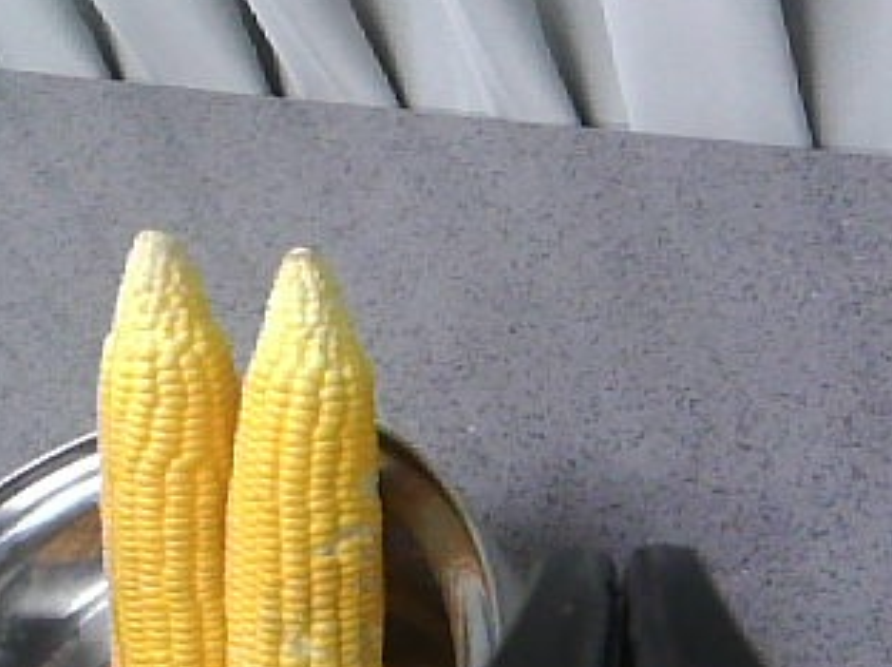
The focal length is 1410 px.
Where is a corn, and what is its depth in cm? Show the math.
Location: (169, 366)
Endpoints: (101, 497), (223, 497)
Size in the image = 223 - 101 = 122 px
Physical size: about 3.9 cm
Depth = focal length * physical size / size in the image = 1410 * 3.9 / 122 = 45.1 cm
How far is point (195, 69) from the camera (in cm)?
85.9
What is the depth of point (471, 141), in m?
0.78
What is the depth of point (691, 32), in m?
0.67
